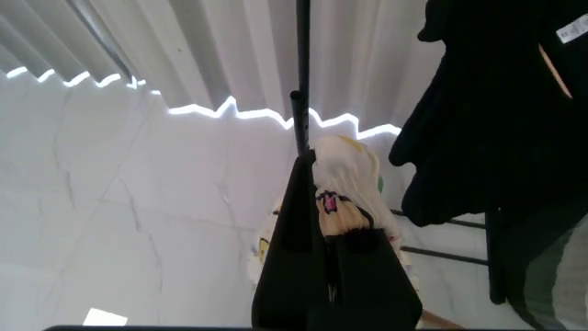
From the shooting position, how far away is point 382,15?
90.5 centimetres

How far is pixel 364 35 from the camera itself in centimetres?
100.6

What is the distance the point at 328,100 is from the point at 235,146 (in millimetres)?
459

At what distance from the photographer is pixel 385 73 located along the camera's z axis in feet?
3.634

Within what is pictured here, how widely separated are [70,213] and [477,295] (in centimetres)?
162.0

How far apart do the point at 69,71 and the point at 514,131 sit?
6.149ft

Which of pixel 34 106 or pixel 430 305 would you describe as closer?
pixel 430 305

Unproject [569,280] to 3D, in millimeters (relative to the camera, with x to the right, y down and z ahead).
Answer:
(688, 283, 735)

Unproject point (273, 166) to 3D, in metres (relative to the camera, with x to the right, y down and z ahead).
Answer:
(-0.082, 0.000, 1.300)

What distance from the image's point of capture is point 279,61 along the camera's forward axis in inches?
45.05

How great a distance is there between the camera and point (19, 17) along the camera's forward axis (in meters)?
1.270

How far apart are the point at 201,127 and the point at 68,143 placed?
2.052 ft

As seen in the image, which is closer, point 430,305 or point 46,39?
point 430,305

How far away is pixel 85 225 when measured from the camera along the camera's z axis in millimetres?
1209

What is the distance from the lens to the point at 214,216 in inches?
48.23

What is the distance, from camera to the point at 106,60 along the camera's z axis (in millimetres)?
1415

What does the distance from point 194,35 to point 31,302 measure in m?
1.156

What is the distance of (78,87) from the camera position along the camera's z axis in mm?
1502

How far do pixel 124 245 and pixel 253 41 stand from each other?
36.88 inches

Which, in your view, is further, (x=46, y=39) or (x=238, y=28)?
(x=46, y=39)

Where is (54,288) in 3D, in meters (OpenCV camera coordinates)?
(-0.889, 0.454, 1.102)
